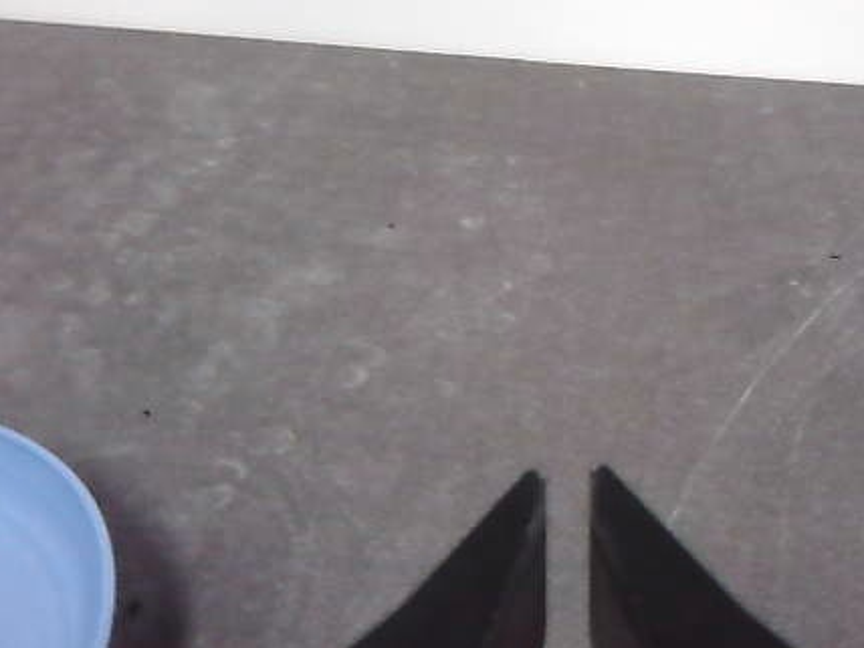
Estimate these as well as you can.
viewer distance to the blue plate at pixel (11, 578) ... 250 millimeters
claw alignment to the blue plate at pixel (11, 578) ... Left by 152 millimeters, down by 94 millimeters
